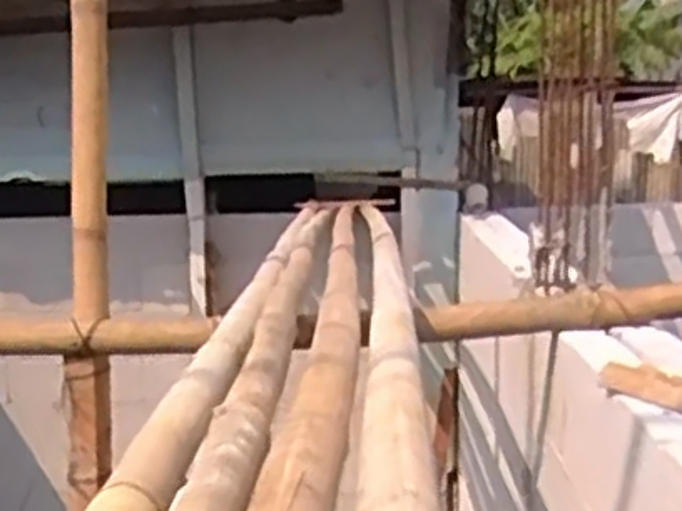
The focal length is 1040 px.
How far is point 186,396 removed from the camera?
3.322 ft

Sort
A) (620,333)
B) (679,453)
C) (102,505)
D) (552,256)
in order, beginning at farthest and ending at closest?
(552,256)
(620,333)
(679,453)
(102,505)

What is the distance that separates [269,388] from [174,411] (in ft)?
0.33

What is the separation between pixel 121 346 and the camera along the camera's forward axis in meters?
1.75

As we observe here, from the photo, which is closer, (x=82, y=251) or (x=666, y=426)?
(x=666, y=426)

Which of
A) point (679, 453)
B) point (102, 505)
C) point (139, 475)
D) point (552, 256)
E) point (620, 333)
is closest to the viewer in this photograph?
point (102, 505)

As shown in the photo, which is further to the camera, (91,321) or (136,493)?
(91,321)

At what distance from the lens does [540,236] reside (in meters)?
2.13

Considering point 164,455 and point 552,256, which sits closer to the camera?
point 164,455

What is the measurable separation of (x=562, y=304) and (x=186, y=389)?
901 mm

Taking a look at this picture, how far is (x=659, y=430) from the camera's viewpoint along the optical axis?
1.10 m

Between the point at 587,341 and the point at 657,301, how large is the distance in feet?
0.48

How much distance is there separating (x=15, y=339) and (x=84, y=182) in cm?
29.4

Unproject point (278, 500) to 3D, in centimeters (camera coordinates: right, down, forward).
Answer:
(-4.1, 16.0, 67.4)

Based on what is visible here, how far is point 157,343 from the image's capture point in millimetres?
1738

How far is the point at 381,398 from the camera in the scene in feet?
3.03

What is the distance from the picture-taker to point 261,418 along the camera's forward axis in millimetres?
905

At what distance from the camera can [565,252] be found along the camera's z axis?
2110 mm

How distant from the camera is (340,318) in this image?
4.410ft

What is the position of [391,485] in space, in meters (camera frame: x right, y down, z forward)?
(0.034, 0.153, 0.689)

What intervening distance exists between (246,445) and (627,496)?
594 mm

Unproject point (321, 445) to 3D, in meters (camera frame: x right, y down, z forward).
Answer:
(-0.015, 0.145, 0.792)

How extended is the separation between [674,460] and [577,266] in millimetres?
1108
